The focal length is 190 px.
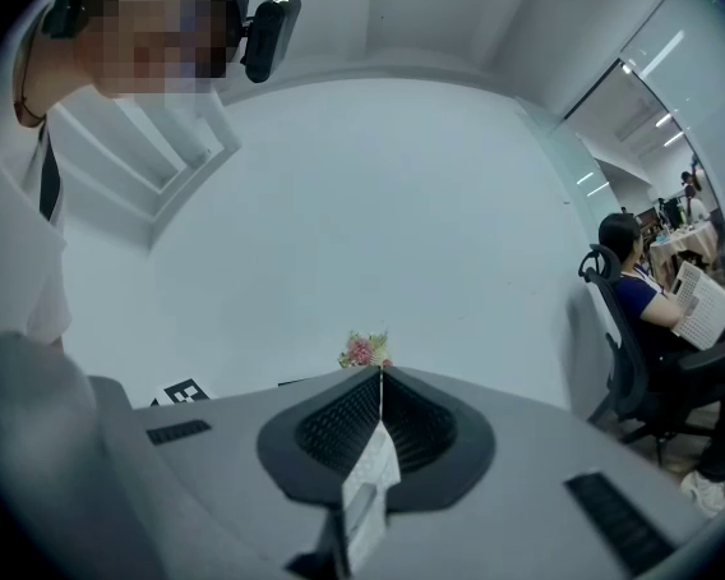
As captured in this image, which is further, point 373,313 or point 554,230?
point 554,230

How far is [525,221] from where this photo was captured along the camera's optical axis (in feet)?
2.306

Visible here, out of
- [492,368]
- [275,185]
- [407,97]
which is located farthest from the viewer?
[407,97]

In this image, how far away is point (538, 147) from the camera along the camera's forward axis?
0.796 meters

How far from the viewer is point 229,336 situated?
0.603 meters

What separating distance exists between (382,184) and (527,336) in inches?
34.37

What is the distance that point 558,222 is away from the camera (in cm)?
71.2

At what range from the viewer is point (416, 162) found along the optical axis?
0.722 metres

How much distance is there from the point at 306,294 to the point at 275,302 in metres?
0.112

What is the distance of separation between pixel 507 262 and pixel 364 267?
59.9 cm

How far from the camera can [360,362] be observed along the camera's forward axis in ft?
1.489

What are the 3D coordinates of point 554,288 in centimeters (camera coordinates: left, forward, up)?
(-90.1, 66.0, -1.3)

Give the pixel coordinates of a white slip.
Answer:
(368,486)

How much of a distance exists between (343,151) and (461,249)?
65.1 centimetres

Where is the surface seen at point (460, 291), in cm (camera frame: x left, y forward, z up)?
(-35.3, 64.7, -1.2)

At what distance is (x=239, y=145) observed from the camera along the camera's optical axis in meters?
0.699

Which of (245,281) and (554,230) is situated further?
(554,230)

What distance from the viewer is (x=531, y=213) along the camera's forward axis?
2.333ft
